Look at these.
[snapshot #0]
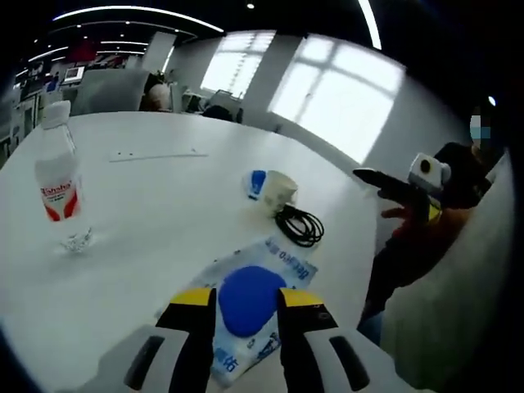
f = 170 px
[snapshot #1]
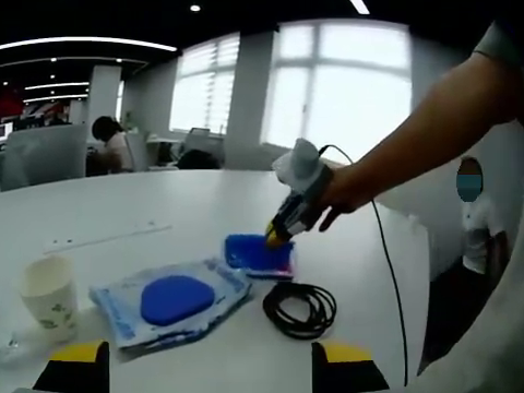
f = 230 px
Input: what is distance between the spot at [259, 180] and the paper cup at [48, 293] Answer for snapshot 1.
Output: around 1005mm
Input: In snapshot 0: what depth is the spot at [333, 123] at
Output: around 2050mm
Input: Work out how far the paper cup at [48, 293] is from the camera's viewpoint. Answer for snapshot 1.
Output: around 135mm
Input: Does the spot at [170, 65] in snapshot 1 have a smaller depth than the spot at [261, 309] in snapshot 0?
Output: no
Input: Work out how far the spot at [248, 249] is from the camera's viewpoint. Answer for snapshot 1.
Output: around 417mm
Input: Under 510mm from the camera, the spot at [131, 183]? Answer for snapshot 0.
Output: yes
